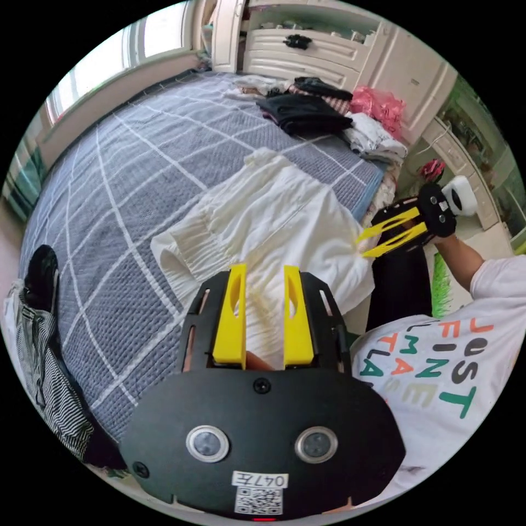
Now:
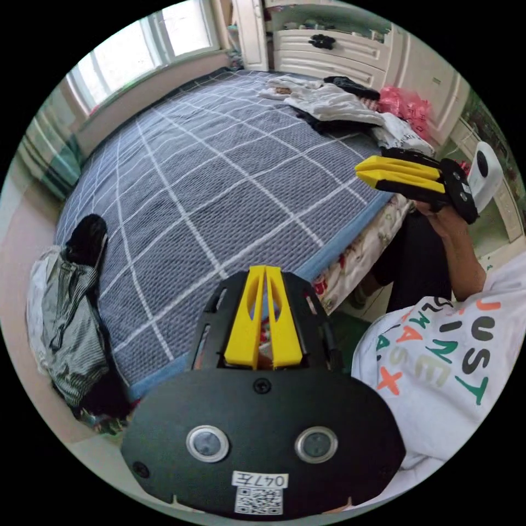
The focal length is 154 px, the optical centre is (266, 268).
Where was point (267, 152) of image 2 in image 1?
[228, 158]
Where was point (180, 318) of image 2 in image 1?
[146, 379]
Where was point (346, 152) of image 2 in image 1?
[319, 156]
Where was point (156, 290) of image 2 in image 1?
[113, 346]
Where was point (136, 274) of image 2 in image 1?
[89, 324]
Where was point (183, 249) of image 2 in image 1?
[134, 293]
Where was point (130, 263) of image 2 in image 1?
[82, 310]
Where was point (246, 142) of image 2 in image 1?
[205, 147]
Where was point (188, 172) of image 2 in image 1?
[137, 188]
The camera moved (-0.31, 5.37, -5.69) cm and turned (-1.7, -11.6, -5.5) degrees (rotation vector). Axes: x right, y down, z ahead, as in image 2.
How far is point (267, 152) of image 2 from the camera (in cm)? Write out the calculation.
Match in image 1: (228, 158)
Lens distortion: too large to triangulate
Depth ≈ 36.4 cm
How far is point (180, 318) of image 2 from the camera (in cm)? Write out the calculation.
Match in image 1: (146, 379)
Lens distortion: too large to triangulate
Depth ≈ 24.6 cm
